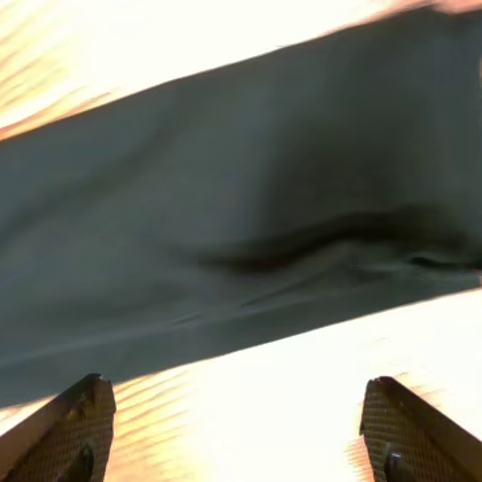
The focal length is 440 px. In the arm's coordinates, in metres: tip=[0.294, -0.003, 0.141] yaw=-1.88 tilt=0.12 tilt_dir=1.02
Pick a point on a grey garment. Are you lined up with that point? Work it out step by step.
Grey garment: at (257, 205)
Spot straight below the gripper: (271, 196)
Error right in the picture ≈ -0.008 m
Error up in the picture ≈ -0.006 m
Picture right, in the arm's axes = (cos(yaw), sin(yaw)) = (cos(-1.88), sin(-1.88)) = (-0.304, -0.953)
Picture up, in the arm's axes = (-sin(yaw), cos(yaw)) = (0.953, -0.304)
Move = error right · picture right + error up · picture up = -0.008 · (-0.304, -0.953) + (-0.006) · (0.953, -0.304) = (-0.003, 0.009) m
New position = tip + move = (0.294, -0.003) + (-0.003, 0.009) = (0.291, 0.006) m
Distance to move = √((-0.003)² + 0.009²) = 0.009 m
Lined up (within 0.02 m)? 0.009 < 0.02, so yes
